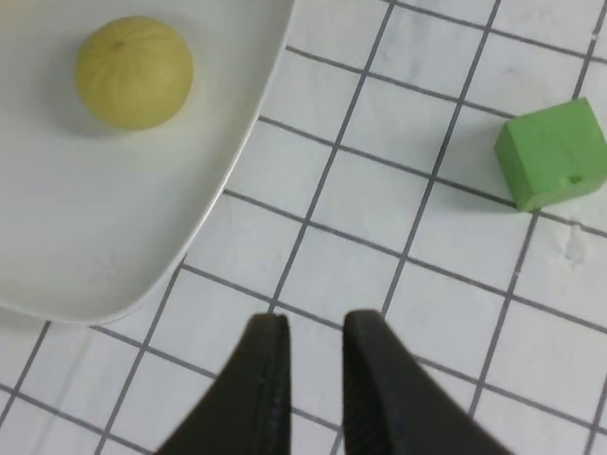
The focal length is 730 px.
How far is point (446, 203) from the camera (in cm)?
33.9
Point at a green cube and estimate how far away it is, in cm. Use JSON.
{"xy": [551, 146], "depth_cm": 30.3}
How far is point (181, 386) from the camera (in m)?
0.330
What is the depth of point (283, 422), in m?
0.099
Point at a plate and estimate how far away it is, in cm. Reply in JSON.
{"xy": [46, 218], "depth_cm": 35.7}
